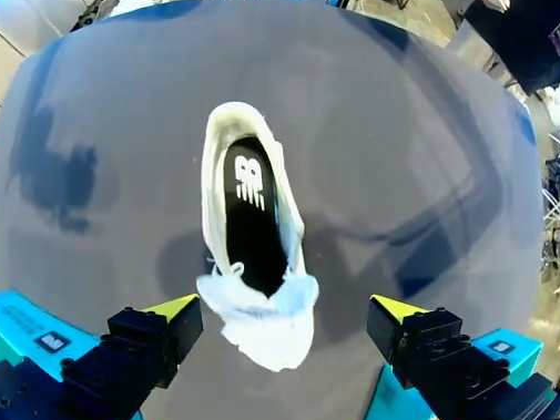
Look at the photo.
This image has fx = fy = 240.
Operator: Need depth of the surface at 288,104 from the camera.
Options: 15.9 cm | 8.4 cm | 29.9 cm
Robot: 29.9 cm
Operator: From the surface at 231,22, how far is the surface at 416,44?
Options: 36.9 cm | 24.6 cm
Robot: 36.9 cm
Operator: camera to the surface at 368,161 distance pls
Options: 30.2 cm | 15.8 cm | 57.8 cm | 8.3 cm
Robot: 30.2 cm
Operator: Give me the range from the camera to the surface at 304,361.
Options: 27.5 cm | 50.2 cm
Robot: 27.5 cm
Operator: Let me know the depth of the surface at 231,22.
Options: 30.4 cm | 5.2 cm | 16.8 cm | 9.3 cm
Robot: 30.4 cm
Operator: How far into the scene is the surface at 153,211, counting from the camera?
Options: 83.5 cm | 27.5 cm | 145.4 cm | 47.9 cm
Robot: 27.5 cm
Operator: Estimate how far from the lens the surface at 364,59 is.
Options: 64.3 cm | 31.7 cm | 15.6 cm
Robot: 31.7 cm
